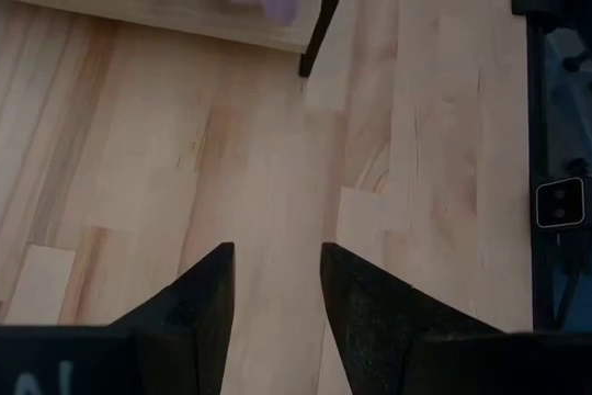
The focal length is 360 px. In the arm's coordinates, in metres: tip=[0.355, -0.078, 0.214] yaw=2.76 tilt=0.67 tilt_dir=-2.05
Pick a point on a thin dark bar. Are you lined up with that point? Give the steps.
Thin dark bar: pixel (315, 38)
Spot straight below the gripper: (244, 298)
Error right in the picture ≈ 0.057 m
Error up in the picture ≈ 0.219 m
Picture right, in the arm's axes = (cos(yaw), sin(yaw)) = (cos(2.76), sin(2.76)) = (-0.928, 0.372)
Picture up, in the arm's axes = (-sin(yaw), cos(yaw)) = (-0.372, -0.928)
Move = error right × picture right + error up × picture up = 0.057 × (-0.928, 0.372) + 0.219 × (-0.372, -0.928) = (-0.134, -0.182) m
New position = tip + move = (0.355, -0.078) + (-0.134, -0.182) = (0.221, -0.260) m
Length of the move = √((-0.134)² + (-0.182)²) = 0.226 m
Lined up (within 0.02 m)? 0.226 ≥ 0.02, so no
